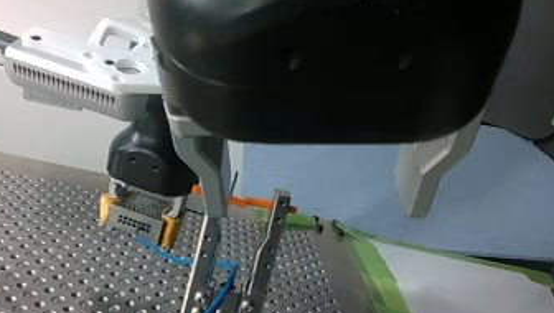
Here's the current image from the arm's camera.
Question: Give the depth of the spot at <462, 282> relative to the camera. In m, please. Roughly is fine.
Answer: That's 0.62 meters.

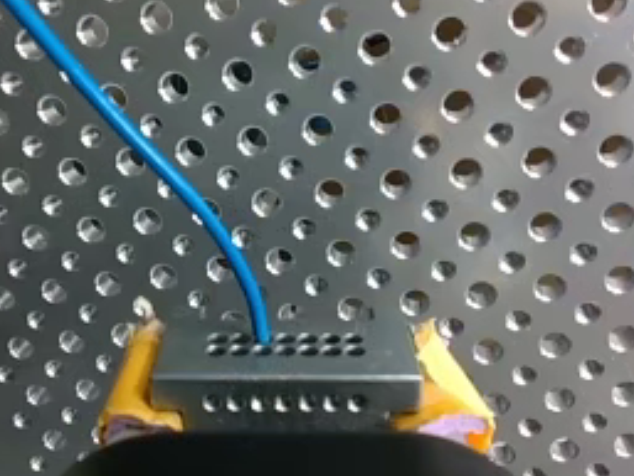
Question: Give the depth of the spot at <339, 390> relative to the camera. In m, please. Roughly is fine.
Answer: That's 0.11 meters.

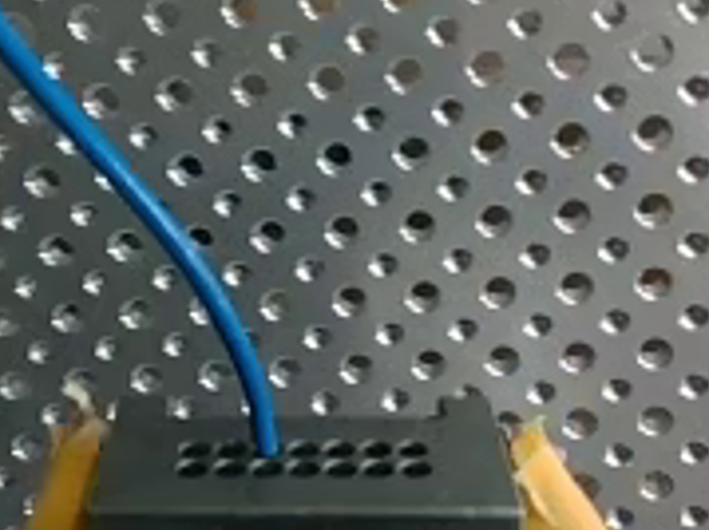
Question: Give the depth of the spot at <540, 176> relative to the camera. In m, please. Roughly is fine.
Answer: That's 0.32 meters.

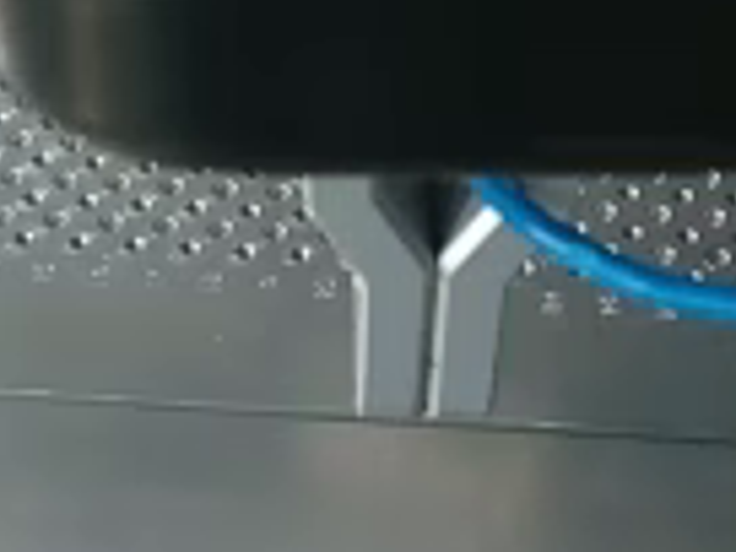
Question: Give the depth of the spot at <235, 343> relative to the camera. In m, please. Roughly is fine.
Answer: That's 0.56 meters.

